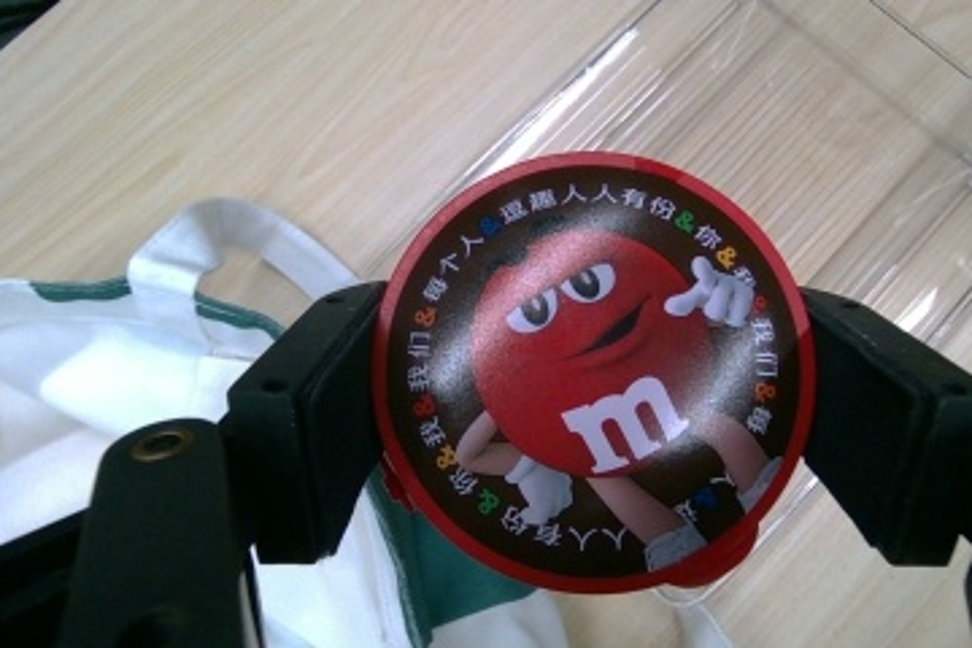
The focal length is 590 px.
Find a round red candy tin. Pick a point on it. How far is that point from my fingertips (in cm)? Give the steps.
Where the fingertips would meet: at (595, 363), depth ~ 11.4 cm
Round red candy tin: at (595, 365), depth ~ 8.5 cm
Ahead = object depth - fingertip depth = 8.5 - 11.4 = -2.9 cm
Right of the fingertips ~ -0.2 cm
Down from the fingertips ~ -0.1 cm
Distance = sqrt(ahead**2 + right**2 + down**2) = sqrt((-2.9)**2 + (-0.2)**2 + (-0.1)**2) = 2.9 cm
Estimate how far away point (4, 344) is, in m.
0.23
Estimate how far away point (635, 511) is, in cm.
8.3
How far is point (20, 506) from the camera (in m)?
0.24
